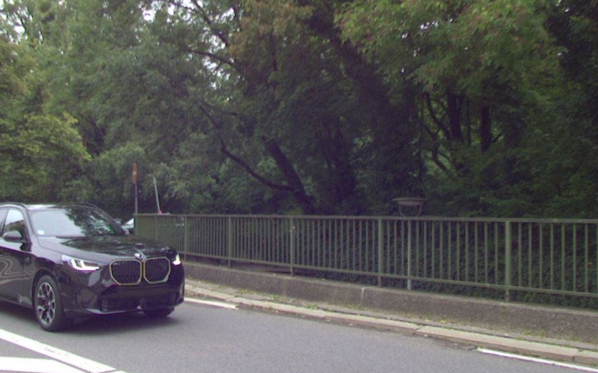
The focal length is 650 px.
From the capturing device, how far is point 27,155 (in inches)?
1057

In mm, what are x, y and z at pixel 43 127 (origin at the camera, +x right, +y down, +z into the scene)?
(-11587, -2642, 28125)

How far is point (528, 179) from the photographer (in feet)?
49.7

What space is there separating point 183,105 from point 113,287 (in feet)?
30.5

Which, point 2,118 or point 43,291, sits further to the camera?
point 2,118

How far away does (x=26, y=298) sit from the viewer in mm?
8154

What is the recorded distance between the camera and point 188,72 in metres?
17.2

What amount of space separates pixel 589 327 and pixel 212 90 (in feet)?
46.2

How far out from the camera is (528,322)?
25.9ft

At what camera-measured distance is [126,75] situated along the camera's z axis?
15.4 meters

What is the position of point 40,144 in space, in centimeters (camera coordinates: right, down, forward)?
(-1216, -198, 2910)

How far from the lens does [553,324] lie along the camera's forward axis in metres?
7.76

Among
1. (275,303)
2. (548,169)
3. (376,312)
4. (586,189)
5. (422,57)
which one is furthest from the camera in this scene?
(548,169)

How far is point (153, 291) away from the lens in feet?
27.0

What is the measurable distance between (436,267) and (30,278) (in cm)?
1054

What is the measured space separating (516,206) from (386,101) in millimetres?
4063

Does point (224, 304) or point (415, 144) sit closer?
point (224, 304)

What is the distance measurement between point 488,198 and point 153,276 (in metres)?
10.4

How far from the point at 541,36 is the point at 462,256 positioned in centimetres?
725

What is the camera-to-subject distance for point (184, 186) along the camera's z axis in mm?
55562

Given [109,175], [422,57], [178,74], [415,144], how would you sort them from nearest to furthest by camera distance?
1. [422,57]
2. [178,74]
3. [415,144]
4. [109,175]

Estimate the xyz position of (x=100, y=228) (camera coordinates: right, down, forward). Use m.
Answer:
(-3.12, 0.65, 9.81)
